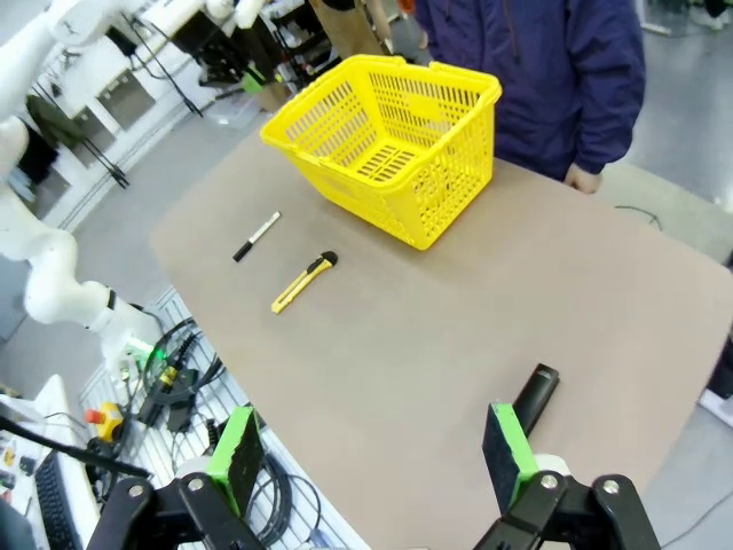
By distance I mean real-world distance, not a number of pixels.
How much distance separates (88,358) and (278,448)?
2.340 m

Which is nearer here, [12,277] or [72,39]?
[72,39]

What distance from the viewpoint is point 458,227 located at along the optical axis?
660 mm

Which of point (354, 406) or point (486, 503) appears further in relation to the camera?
point (354, 406)

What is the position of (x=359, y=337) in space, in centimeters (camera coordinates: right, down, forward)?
(-1.1, 7.9, 61.9)

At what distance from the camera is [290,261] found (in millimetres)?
762

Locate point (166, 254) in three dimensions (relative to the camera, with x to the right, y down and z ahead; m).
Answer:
(-0.494, -0.074, 0.949)

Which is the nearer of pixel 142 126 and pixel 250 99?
pixel 250 99

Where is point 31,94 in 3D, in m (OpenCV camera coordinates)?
(-3.028, -1.718, 2.579)

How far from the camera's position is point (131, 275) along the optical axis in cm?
256.9

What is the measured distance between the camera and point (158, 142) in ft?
12.214

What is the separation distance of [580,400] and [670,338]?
0.499 feet

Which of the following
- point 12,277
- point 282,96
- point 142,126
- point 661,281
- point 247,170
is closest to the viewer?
point 661,281

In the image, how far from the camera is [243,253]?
32.42 inches

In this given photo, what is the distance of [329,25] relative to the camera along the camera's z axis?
189.0cm

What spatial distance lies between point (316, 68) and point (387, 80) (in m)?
2.653

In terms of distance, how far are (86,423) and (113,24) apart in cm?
105.2

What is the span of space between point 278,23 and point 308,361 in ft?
8.949

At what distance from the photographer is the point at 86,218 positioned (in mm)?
3538

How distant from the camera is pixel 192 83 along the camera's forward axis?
3579mm

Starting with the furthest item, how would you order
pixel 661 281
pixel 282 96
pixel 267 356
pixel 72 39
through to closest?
1. pixel 282 96
2. pixel 267 356
3. pixel 661 281
4. pixel 72 39

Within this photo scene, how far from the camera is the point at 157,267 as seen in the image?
2.479 metres

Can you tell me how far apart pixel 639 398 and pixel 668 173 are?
1.689m
